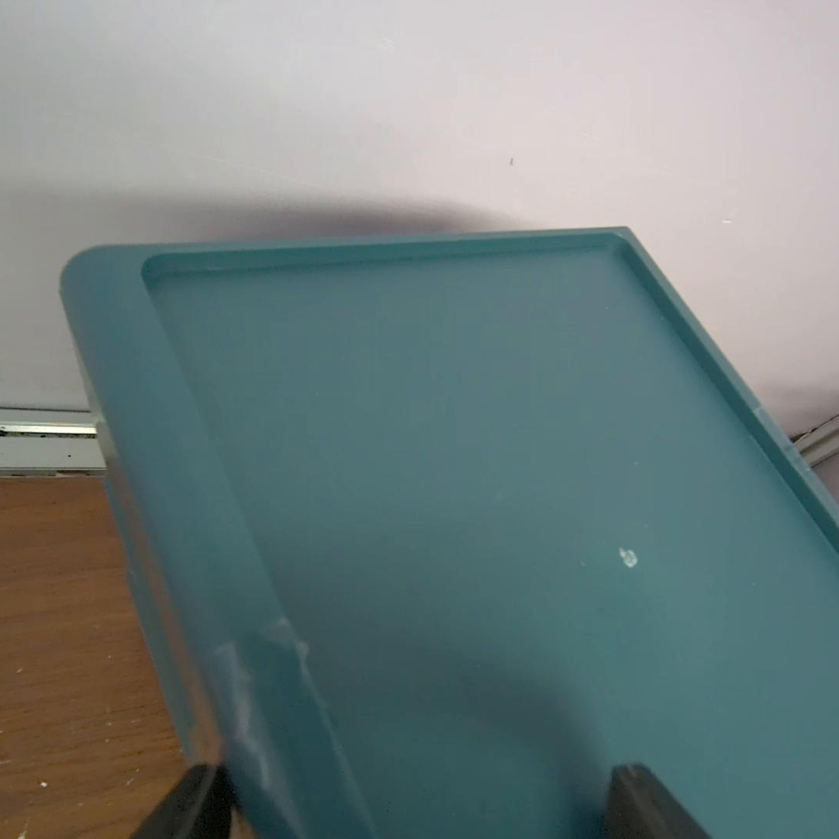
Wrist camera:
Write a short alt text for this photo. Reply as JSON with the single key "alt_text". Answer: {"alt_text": "A teal plastic piece with a raised rim, seen close up in front of a pale wall, with a brown wood-look floor at the lower left"}
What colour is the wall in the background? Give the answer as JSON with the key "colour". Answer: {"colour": "white"}
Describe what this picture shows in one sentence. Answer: A large teal object with a flat, recessed top and a raised rim stands against a pale wall on a brown wood-look surface, with two dark gripper tips at the bottom edge of the view.
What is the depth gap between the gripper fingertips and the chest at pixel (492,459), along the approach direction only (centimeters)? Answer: around 5.4 centimeters
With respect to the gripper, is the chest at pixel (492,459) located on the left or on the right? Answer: right
